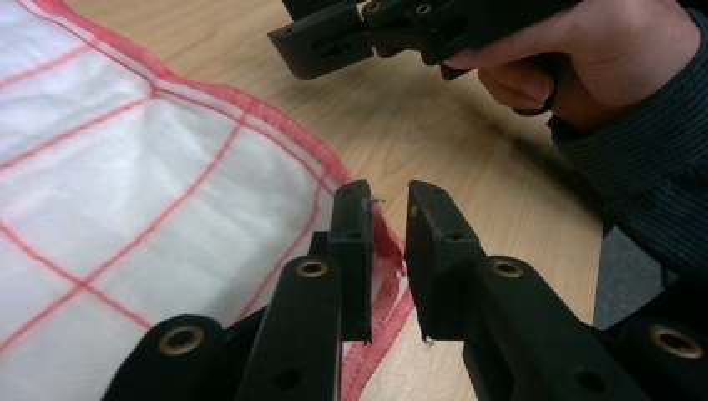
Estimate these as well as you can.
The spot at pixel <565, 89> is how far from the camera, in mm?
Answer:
191 mm or so.
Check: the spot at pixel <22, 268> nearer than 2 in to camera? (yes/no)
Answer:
no
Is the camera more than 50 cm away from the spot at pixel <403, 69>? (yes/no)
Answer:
no
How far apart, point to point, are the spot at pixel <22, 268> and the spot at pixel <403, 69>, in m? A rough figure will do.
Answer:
Straight line: 0.22 m.
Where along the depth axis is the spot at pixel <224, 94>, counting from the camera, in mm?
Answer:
It's roughly 175 mm from the lens.
